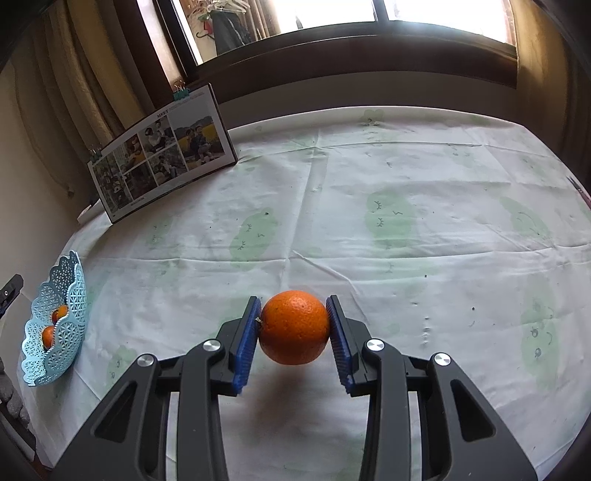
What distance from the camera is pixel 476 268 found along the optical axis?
12.5 cm

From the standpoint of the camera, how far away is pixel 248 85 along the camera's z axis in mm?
563

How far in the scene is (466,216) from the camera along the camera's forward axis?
156 millimetres

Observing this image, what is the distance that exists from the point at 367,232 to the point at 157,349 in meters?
0.20

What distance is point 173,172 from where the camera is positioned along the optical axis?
0.33 m

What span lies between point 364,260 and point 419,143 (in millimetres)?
209

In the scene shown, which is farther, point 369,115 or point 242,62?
point 242,62

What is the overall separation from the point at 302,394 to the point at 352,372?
0.06 meters

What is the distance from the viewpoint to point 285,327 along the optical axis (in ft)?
0.32

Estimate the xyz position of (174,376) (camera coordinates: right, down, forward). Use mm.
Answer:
(-42, 47, 63)

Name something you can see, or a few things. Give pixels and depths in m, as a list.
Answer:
- big orange (294, 327): 0.098 m

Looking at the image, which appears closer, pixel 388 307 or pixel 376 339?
pixel 376 339

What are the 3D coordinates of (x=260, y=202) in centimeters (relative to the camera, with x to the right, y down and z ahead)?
(-3.6, -4.4, 23.9)

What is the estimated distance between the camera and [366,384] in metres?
0.06

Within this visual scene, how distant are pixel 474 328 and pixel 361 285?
85 mm

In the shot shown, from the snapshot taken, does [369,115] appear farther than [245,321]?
Yes

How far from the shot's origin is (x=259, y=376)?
12.2cm

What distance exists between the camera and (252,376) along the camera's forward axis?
0.403 ft
